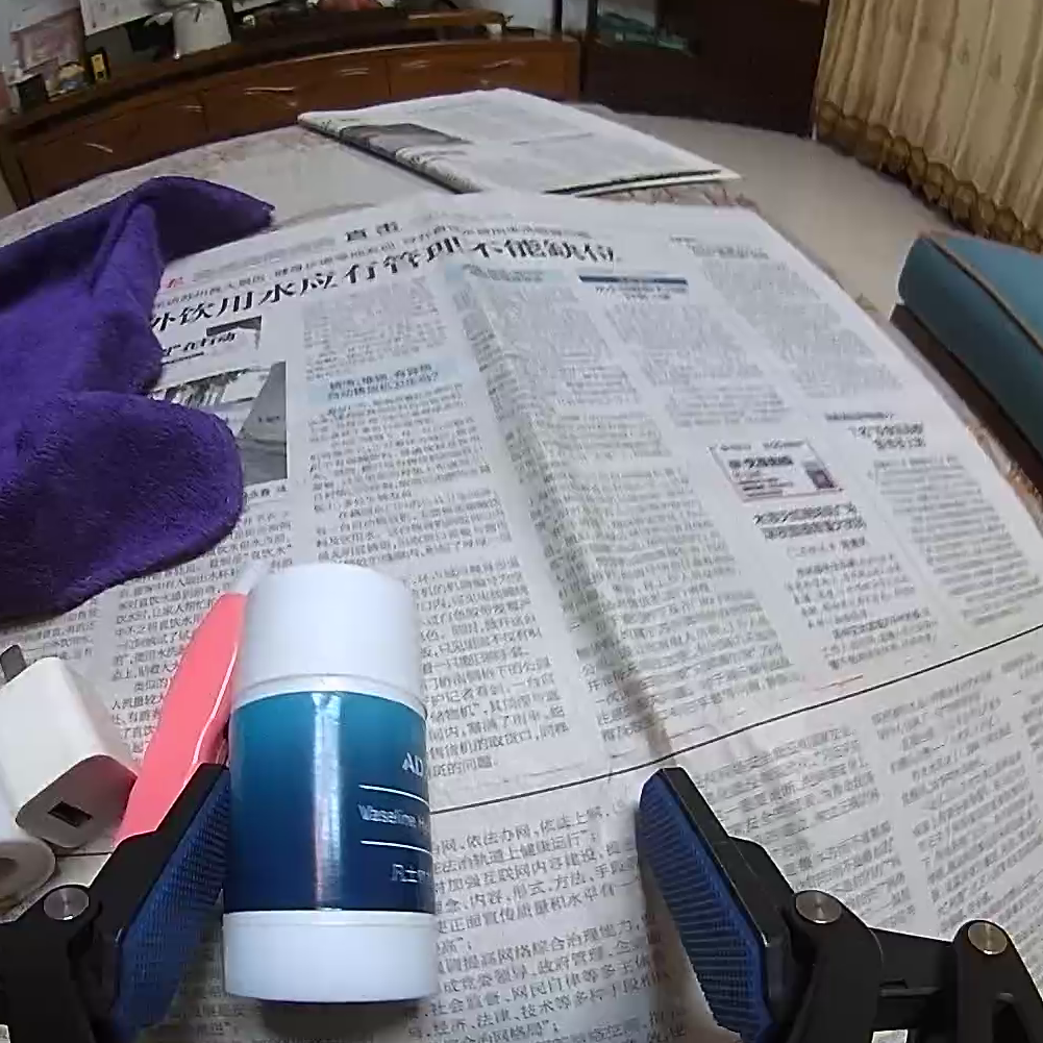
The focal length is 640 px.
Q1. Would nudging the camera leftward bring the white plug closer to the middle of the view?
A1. yes

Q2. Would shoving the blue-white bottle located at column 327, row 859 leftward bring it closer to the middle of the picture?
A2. no

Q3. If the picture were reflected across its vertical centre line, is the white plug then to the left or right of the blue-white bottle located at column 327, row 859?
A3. right

